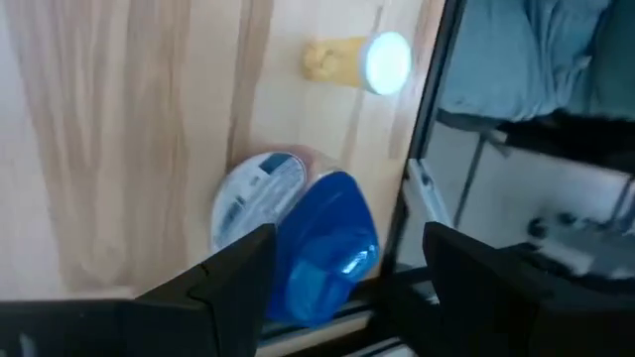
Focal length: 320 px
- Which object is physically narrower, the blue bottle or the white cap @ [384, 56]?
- the white cap
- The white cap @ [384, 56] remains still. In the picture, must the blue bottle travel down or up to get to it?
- up
